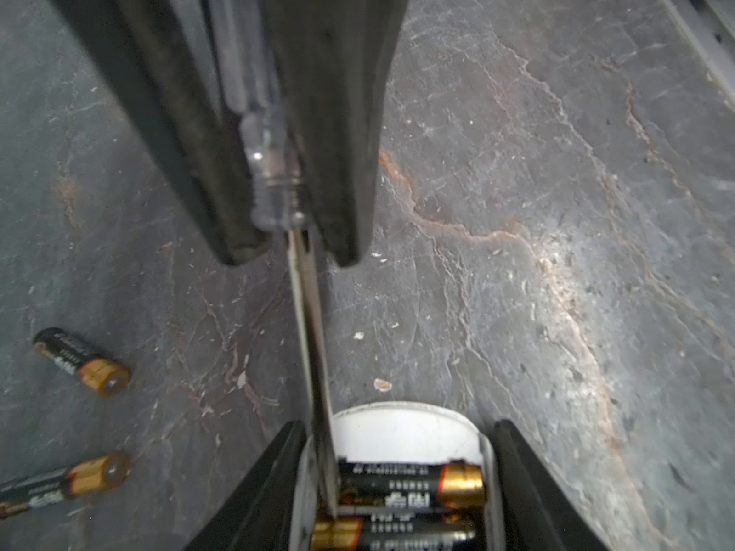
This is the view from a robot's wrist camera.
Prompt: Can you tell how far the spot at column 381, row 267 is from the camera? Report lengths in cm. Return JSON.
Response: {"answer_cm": 12.7}

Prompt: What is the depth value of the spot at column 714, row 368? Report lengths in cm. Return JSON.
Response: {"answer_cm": 8.8}

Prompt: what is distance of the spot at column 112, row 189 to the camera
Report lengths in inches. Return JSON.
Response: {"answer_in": 7.1}

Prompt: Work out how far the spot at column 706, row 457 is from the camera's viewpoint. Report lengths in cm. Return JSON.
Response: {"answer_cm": 8.2}

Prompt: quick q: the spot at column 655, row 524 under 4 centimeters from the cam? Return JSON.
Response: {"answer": false}

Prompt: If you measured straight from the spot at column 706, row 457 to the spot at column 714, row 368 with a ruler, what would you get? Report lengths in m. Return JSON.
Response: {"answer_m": 0.025}

